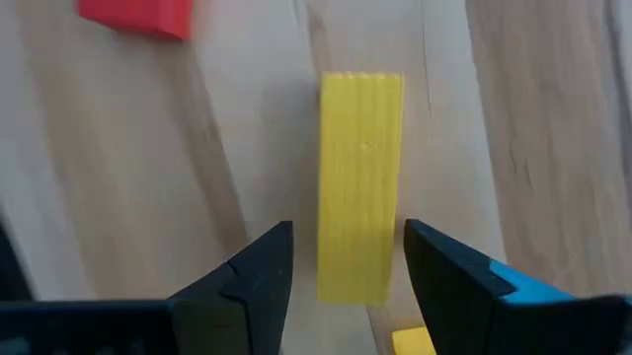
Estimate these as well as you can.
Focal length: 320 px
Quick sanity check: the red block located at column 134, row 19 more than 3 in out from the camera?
yes
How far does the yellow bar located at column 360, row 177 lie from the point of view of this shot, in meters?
0.094 m
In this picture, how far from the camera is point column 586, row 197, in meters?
0.104 m
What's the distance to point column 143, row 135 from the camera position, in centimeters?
11.3 cm
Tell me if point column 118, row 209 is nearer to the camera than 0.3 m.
yes
